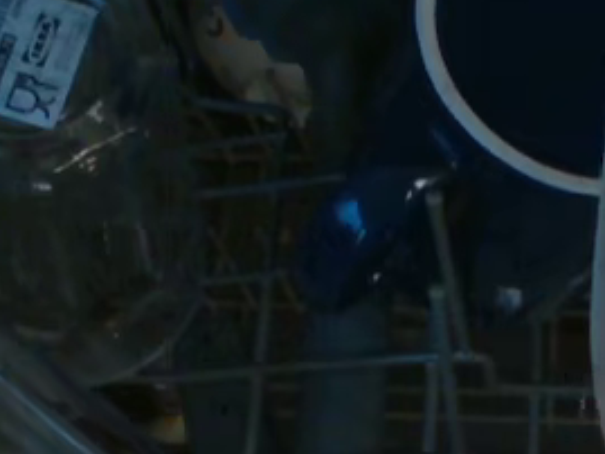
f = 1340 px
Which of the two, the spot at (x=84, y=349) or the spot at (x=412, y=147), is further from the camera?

The spot at (x=84, y=349)

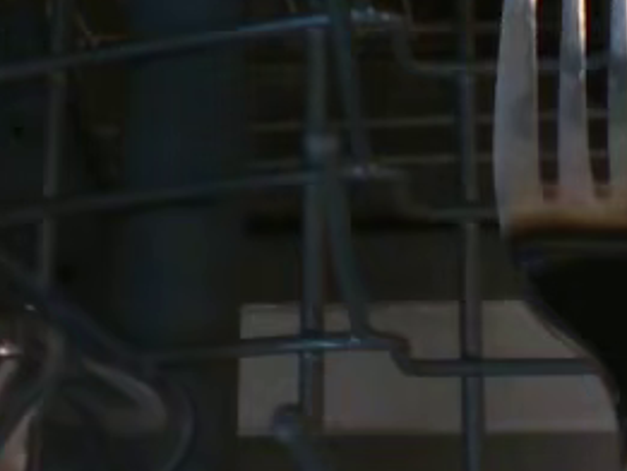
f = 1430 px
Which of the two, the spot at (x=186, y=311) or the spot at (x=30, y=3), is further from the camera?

The spot at (x=30, y=3)

